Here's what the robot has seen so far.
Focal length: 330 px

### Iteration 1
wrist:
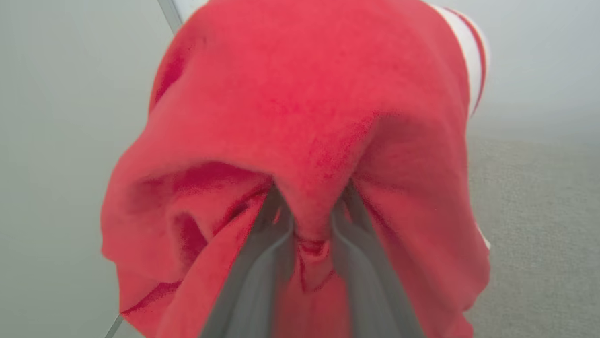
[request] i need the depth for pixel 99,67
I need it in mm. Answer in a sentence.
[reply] The depth is 453 mm.

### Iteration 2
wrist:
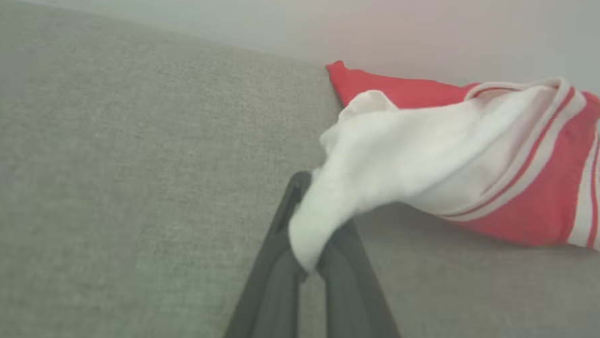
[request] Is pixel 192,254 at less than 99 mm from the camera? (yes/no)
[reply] no
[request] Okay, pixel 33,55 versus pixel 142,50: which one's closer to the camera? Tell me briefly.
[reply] Pixel 33,55.
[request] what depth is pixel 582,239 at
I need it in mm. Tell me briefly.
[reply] 174 mm.
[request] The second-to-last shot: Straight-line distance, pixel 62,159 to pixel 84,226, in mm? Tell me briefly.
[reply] 104 mm
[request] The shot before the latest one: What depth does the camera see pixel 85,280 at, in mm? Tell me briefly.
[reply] 500 mm or so.
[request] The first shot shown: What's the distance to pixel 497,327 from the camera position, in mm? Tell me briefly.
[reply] Depth: 232 mm.
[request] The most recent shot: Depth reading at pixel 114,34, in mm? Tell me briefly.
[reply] Maybe 264 mm.
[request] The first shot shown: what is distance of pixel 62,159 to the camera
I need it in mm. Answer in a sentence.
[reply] Its depth is about 434 mm.
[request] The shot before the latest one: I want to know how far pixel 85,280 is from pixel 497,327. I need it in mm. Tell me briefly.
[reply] Around 532 mm, point to point.
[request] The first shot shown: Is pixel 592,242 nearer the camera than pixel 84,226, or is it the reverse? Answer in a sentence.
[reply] Pretty sure it's pixel 592,242.
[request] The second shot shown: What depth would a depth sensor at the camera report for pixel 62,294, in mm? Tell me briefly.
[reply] Close to 124 mm.
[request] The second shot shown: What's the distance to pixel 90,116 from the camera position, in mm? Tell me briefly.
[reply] Approximately 188 mm.
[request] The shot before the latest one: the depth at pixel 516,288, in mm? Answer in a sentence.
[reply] The camera is 246 mm from pixel 516,288.
